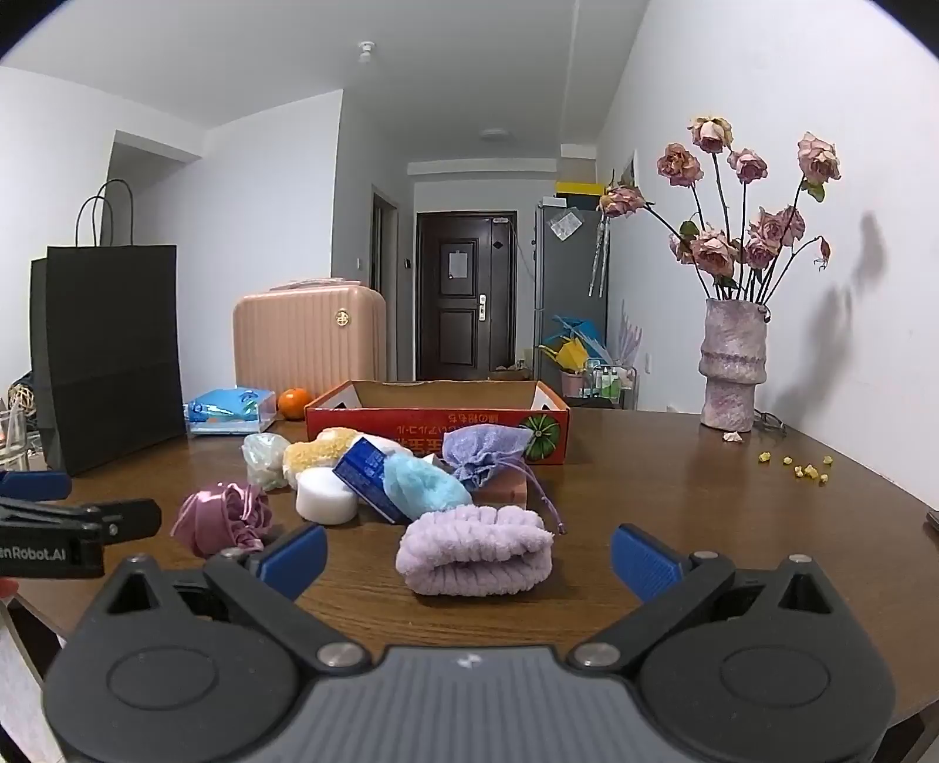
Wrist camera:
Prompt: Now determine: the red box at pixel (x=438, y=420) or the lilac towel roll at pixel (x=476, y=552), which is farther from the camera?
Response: the red box

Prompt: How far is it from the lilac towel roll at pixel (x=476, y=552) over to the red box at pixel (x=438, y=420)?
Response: about 27 centimetres

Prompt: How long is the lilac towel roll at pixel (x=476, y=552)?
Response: about 10 centimetres

